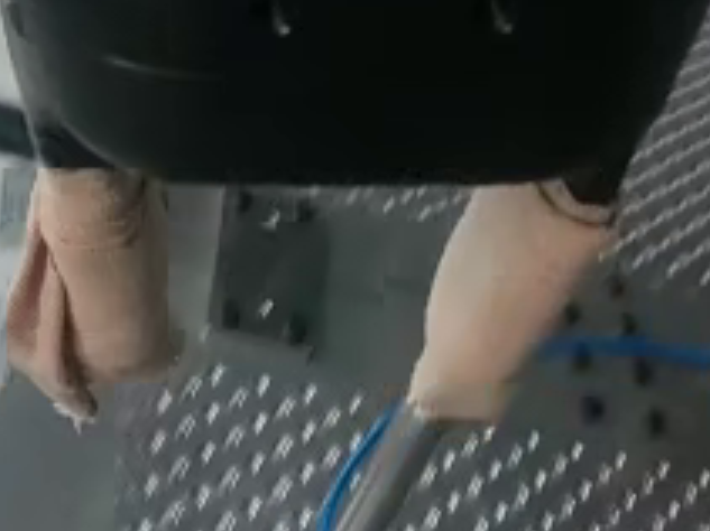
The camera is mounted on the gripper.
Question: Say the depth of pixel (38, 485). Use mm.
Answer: 359 mm.

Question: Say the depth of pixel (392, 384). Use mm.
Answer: 452 mm.

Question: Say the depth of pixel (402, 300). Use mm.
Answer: 494 mm.

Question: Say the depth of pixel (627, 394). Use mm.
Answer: 493 mm.

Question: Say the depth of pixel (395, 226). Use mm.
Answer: 533 mm.

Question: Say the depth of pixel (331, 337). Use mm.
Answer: 460 mm.

